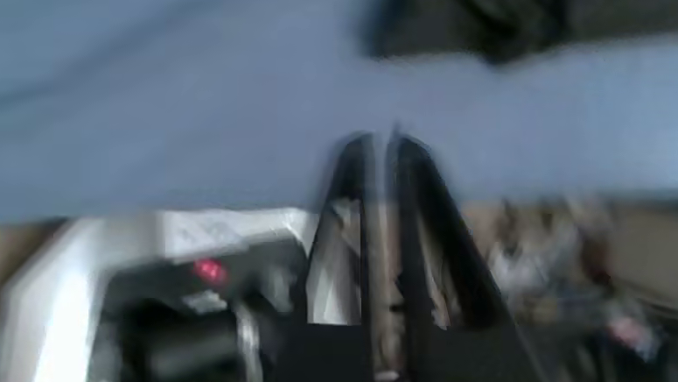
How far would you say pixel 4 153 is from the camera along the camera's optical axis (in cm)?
28.6

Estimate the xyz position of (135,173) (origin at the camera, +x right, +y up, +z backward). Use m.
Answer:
(-0.121, 0.011, -0.334)

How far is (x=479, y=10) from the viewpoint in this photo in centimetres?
38.3

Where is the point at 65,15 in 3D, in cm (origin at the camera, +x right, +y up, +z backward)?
(-13.7, 8.8, -27.9)

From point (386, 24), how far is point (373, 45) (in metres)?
0.02

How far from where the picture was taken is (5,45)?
26.7cm

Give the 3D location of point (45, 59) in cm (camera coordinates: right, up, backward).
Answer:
(-14.8, 6.6, -28.0)

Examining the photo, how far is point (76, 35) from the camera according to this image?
0.28 m

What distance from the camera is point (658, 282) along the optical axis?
3.852 ft

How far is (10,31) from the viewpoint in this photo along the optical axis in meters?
0.27

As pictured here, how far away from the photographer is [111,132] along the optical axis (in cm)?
31.6

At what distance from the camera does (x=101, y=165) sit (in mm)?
320

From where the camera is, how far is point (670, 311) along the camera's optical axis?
1.16m
